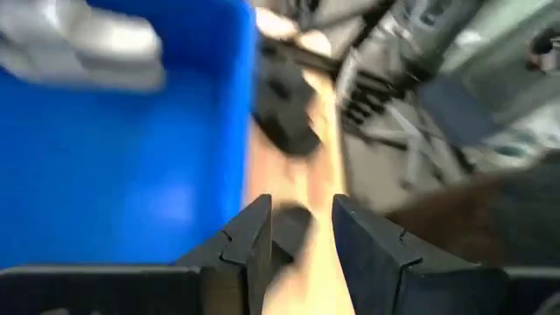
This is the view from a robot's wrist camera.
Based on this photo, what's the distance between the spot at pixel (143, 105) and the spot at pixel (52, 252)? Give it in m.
0.286 m.
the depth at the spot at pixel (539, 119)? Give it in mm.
1656 mm.
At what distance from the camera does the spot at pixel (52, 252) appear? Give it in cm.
39.9 cm.
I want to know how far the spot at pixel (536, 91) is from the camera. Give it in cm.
163.8 cm.
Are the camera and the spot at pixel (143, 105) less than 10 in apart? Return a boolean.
False
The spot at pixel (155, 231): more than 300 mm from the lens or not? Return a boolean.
True
